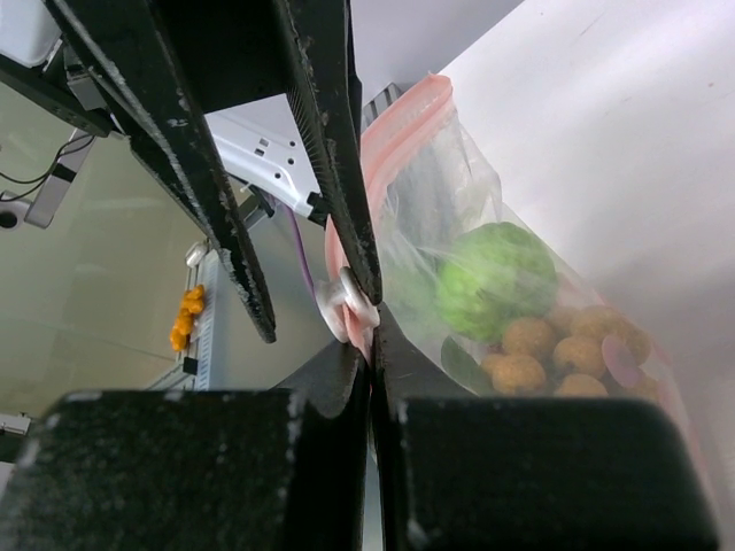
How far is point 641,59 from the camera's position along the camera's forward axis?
40.9 cm

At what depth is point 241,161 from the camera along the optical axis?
1.474 feet

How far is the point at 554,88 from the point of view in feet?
1.530

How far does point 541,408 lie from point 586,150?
43.9 cm

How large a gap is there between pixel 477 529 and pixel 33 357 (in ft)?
5.505

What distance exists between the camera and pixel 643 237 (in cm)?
35.0

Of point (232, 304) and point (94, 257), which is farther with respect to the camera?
point (94, 257)

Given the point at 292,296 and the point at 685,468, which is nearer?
the point at 685,468

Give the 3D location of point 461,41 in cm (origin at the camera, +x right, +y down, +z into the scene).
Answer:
(12.6, -33.6, 63.3)

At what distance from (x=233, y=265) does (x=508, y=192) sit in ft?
1.249

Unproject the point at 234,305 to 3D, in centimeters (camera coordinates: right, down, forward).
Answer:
(-22.9, 4.6, 74.6)

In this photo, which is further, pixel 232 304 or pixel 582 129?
pixel 232 304

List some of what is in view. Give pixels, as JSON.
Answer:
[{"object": "white slider", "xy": [342, 300]}, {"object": "pinkish zipper", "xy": [389, 127]}, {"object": "green fruit", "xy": [496, 276]}]

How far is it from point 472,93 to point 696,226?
0.319m

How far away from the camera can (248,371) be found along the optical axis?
650 mm

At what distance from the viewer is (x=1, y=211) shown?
59.3 centimetres

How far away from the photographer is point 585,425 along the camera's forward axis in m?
0.034

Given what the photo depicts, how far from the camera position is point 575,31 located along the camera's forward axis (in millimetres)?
477
